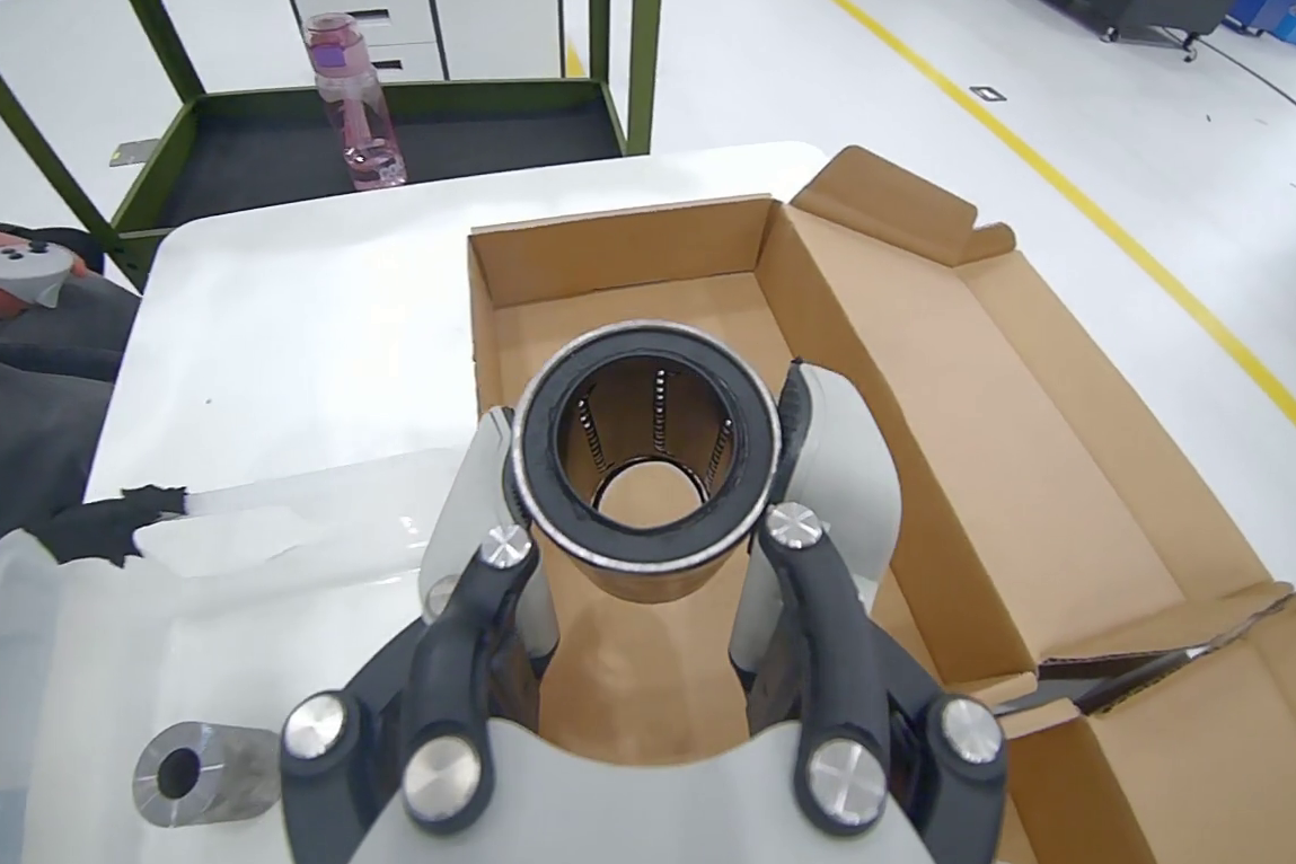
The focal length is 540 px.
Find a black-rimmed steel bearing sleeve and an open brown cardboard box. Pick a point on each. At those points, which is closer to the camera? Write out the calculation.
Black-rimmed steel bearing sleeve: pixel (648, 548), depth ~ 9.7 cm
Open brown cardboard box: pixel (625, 265), depth ~ 39.3 cm
Comparison: 9.7 < 39.3
Closer: black-rimmed steel bearing sleeve
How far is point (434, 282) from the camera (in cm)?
41.3
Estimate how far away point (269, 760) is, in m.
0.229
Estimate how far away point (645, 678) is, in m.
0.268
